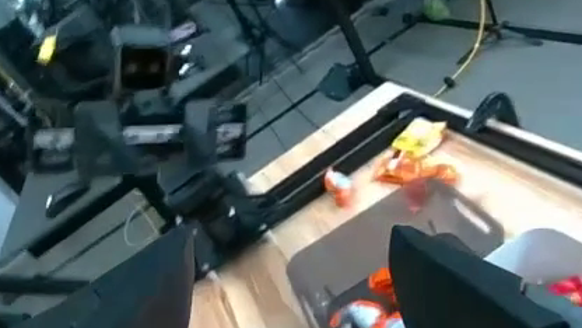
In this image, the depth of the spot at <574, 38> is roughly 225.7 cm.
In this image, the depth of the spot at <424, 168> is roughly 64.0 cm.
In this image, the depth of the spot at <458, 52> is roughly 265.4 cm.
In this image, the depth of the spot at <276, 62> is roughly 376.1 cm.
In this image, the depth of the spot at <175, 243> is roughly 9.2 cm.
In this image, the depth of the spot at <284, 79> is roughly 363.1 cm.
